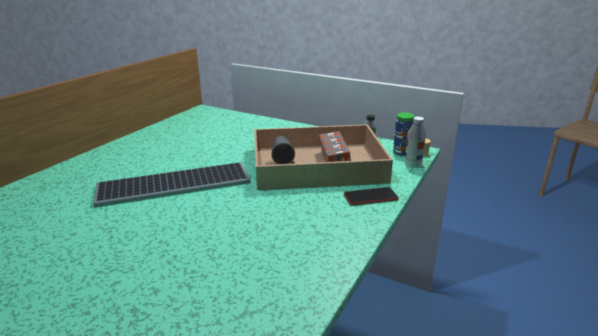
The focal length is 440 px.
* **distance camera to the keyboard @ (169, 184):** 1.27 metres
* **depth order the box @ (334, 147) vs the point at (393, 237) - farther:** The point at (393, 237)
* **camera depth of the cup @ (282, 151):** 1.43 metres
